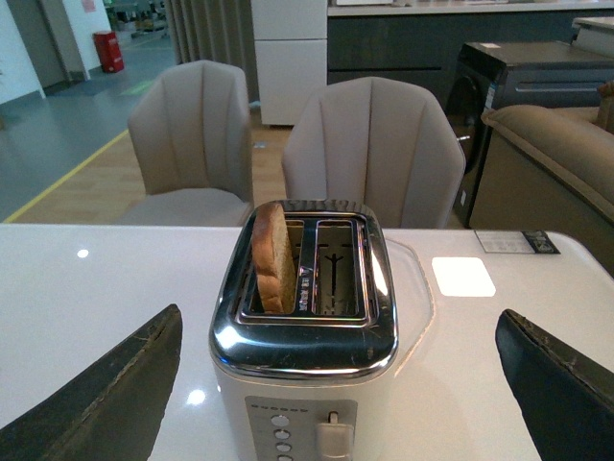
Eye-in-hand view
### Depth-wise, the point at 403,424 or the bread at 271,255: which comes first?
The bread at 271,255.

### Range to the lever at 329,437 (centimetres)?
Around 29.5cm.

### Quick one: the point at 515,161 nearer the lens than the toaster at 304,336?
No.

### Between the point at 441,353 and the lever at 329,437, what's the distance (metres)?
Around 0.264m.

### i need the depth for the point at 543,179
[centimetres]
Around 134.6cm.

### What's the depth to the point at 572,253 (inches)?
Around 27.0in.

